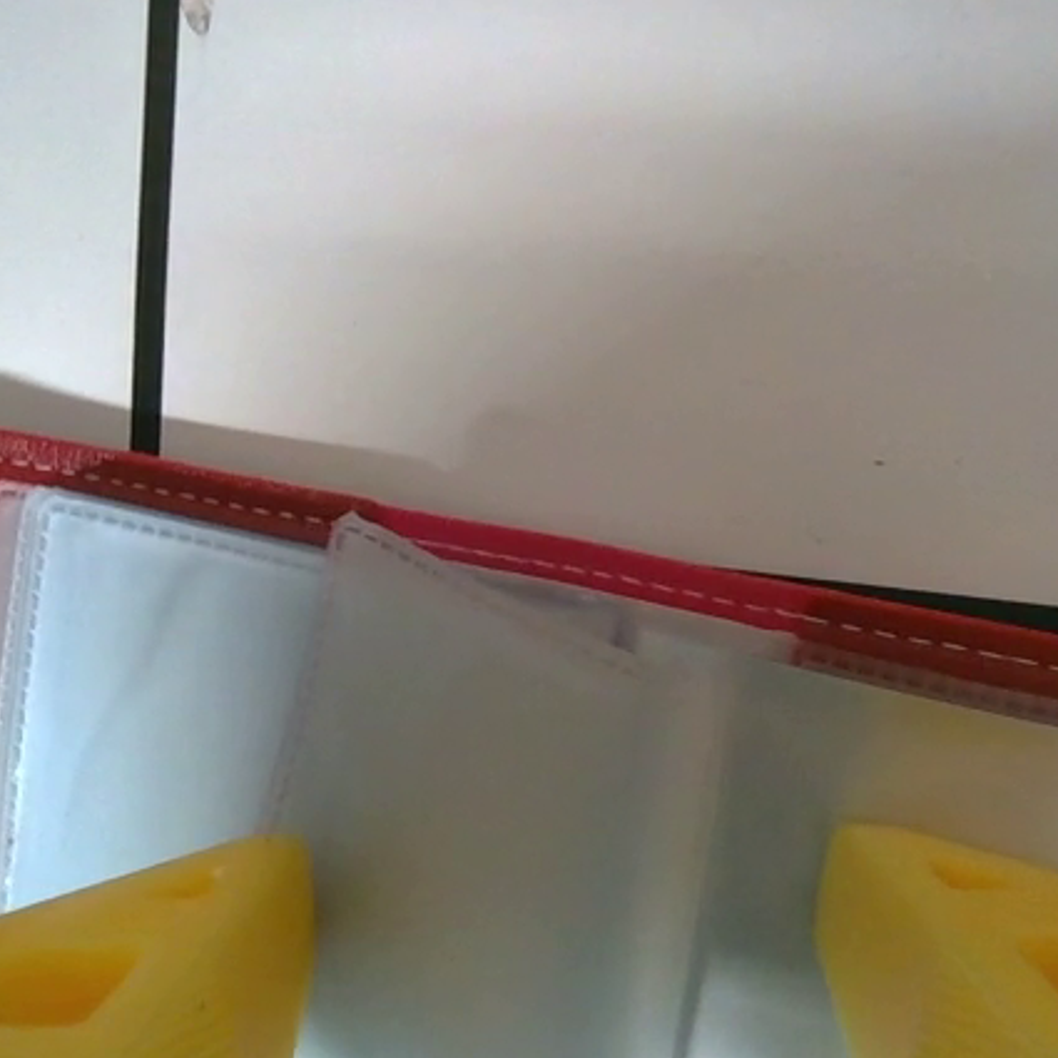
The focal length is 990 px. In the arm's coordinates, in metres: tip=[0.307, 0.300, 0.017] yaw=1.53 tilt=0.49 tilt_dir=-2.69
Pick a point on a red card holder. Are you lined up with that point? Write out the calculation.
Red card holder: at (1004, 670)
Going straight down, the gripper lands at: (573, 883)
Gap right in the image: about 0.039 m
Gap up in the image: about 0.021 m
Image right, in the arm's axes = (cos(yaw), sin(yaw)) = (cos(1.53), sin(1.53)) = (0.041, 0.999)
Image up, in the arm's axes = (-sin(yaw), cos(yaw)) = (-0.999, 0.041)
Move = gap right * image right + gap up * image up = 0.039 * (0.041, 0.999) + 0.021 * (-0.999, 0.041) = (-0.019, 0.040) m
New position = tip + move = (0.307, 0.300) + (-0.019, 0.040) = (0.288, 0.340) m
Length of the move = sqrt((-0.019)^2 + 0.040^2) = 0.044 m
Lined up (within 0.02 m)? 0.044 >= 0.02, so no
